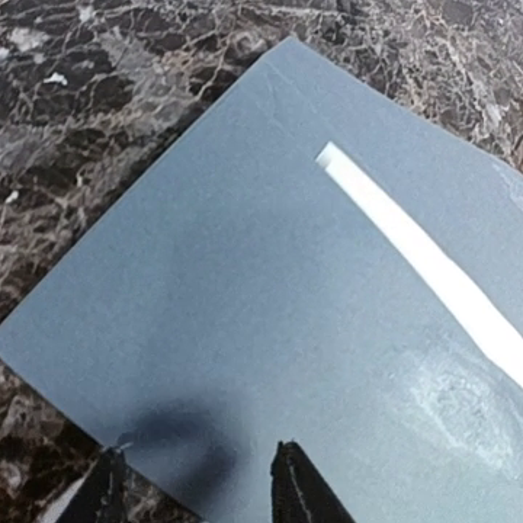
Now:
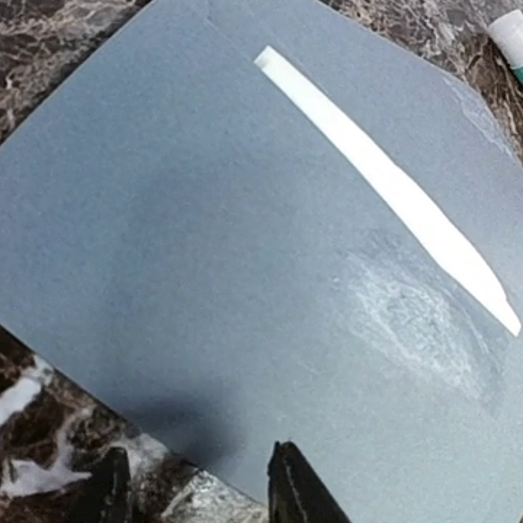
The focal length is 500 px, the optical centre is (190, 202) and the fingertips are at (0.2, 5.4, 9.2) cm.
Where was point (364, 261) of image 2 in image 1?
[418, 357]
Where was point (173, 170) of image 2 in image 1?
[242, 274]
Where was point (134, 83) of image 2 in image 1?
[204, 185]
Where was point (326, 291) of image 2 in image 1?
[381, 387]
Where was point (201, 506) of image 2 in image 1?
out of view
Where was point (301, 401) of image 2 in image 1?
[353, 490]
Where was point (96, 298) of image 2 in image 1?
[166, 397]
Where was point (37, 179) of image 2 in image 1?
[110, 282]
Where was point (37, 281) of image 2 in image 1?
[109, 380]
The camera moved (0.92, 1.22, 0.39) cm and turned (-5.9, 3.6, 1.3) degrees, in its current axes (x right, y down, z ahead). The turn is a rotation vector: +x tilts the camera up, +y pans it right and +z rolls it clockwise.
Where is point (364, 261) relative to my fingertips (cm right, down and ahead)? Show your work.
Same point in image 1: (418, 357)
Lens distortion: too large to triangulate
Estimated depth ~ 13.8 cm
Right of the camera ~ 5.0 cm
Down from the camera ~ 1.7 cm
Offset = (right, down, depth) - fingertips = (5.0, 1.7, 13.8) - (0.2, 5.4, 9.2) = (4.8, -3.7, 4.6) cm
Between the fingers? no
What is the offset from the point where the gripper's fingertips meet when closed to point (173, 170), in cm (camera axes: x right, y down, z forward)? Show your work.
Same point in image 1: (242, 274)
Lens distortion: small
Without the rotation = (242, 274) rotated by (5.9, -3.6, -1.3) degrees = (211, 221)
Disparity in y = 221 - 170 = 51 px
Pixels from centre = 221 - 202 = 19 px
Depth = (focal length * move down - pixels from centre * move ahead) / disparity = (500 * 1.22 - 19 * 0.39) / 51 = (610 - 7.41) / 51 = 602.59 / 51 = 11.8 cm
Right of the camera = (x - centre x) * depth / focal length = (173 - 190) * 11.8 / 500 = -0.4 cm
Down from the camera = (y - centre y) * depth / focal length = (170 - 202) * 11.8 / 500 = -0.8 cm
Offset = (right, down, depth) - fingertips = (-0.4, -0.8, 11.8) - (0.2, 5.4, 9.2) = (-0.6, -6.2, 2.6) cm
Between the fingers? no
